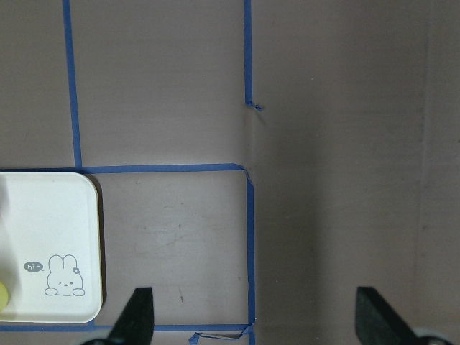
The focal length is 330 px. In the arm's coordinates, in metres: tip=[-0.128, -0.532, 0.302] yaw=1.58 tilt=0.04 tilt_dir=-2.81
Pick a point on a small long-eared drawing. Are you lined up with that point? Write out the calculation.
Small long-eared drawing: at (65, 277)
Going straight down, the gripper lands at: (245, 197)
Gap right in the picture ≈ -0.265 m
Gap up in the picture ≈ -0.114 m
Picture right, in the arm's axes = (cos(yaw), sin(yaw)) = (cos(1.58), sin(1.58)) = (-0.009, 1.000)
Picture up, in the arm's axes = (-sin(yaw), cos(yaw)) = (-1.000, -0.009)
Move = gap right × picture right + gap up × picture up = -0.265 × (-0.009, 1.000) + (-0.114) × (-1.000, -0.009) = (0.116, -0.264) m
New position = tip + move = (-0.128, -0.532) + (0.116, -0.264) = (-0.012, -0.796) m
Length of the move = √(0.116² + (-0.264)²) = 0.288 m
Lined up (within 0.02 m)? 0.288 ≥ 0.02, so no
